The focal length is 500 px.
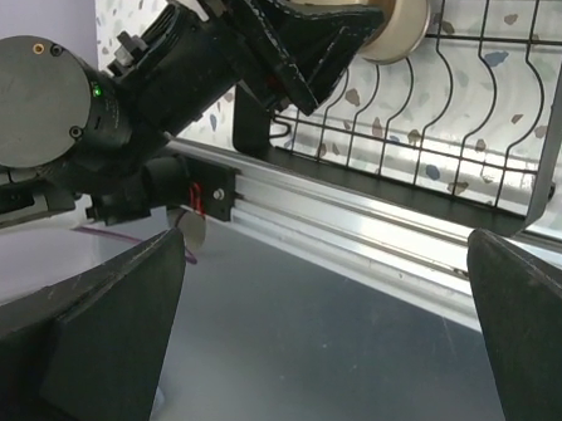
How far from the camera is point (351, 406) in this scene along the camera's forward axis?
53.5 centimetres

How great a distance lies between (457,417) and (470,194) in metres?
0.207

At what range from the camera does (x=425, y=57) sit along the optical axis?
1.312ft

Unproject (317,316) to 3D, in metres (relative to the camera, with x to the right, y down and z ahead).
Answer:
(0.040, 0.115, 0.546)

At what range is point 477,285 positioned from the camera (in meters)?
0.136

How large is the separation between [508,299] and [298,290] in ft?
1.490

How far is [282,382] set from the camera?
24.01 inches

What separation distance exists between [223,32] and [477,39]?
0.701ft

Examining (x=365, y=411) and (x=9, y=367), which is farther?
(x=365, y=411)

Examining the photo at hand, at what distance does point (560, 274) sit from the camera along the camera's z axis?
100 millimetres

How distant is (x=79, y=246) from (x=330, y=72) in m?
0.735

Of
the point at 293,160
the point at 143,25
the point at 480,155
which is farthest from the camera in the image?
the point at 143,25

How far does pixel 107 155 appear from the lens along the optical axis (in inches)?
10.35

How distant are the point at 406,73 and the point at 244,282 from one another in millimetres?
333

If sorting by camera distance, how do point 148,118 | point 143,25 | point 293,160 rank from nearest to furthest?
point 148,118 → point 293,160 → point 143,25

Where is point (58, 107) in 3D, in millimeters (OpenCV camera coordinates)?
(-95, -44, 218)

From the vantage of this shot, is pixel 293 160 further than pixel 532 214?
Yes

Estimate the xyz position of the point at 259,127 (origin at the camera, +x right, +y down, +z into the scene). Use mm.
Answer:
(-21, -83, 495)

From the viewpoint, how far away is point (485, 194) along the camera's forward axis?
0.385 metres

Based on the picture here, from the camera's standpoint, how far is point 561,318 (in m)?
0.087

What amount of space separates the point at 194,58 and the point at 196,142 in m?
0.377

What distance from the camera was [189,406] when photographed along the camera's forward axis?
30.69 inches

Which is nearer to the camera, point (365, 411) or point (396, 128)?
point (396, 128)
